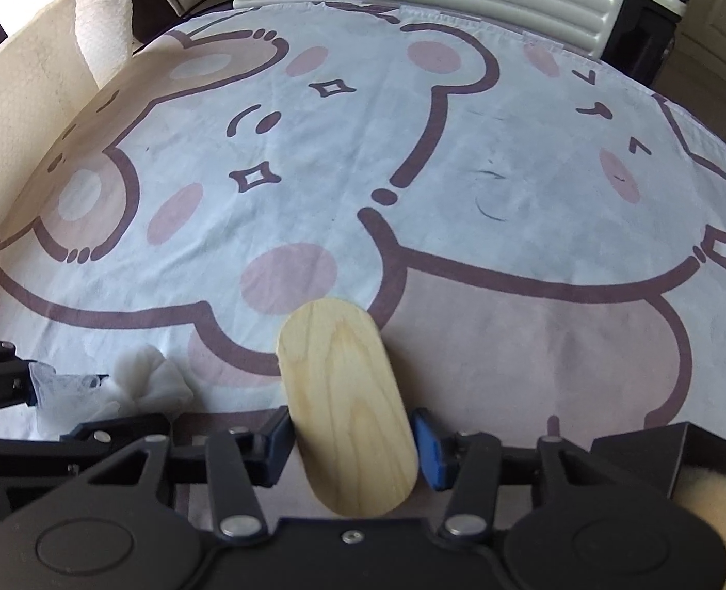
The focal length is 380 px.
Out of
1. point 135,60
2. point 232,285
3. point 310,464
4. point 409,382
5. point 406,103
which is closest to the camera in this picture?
point 310,464

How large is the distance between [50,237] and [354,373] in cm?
27.7

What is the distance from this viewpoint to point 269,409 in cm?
16.9

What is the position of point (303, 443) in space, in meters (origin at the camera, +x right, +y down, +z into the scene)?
(-0.021, 0.051, 0.125)

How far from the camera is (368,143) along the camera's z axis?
0.23 m

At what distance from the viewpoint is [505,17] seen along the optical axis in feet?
0.94

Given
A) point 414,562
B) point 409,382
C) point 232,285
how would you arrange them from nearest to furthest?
point 414,562
point 409,382
point 232,285

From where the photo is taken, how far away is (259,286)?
195 mm

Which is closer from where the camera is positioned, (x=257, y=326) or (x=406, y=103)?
(x=257, y=326)

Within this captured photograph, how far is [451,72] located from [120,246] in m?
0.28

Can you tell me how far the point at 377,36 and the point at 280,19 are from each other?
0.372ft

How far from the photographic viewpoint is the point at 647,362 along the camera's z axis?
0.551 feet

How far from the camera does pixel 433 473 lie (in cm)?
10.0

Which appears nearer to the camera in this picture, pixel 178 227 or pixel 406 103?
pixel 178 227

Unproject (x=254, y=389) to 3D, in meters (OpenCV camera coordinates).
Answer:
(-0.051, 0.044, 0.173)

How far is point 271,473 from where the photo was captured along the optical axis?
0.10 meters

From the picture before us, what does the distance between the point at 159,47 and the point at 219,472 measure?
1.550 ft

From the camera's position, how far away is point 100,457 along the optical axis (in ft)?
0.34

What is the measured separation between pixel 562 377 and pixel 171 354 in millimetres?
200

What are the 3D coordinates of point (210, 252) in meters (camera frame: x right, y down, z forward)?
(-0.086, -0.025, 0.205)

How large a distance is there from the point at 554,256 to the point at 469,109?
12.7 centimetres

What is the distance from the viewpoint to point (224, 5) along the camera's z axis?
0.38 metres

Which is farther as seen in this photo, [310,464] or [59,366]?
[59,366]
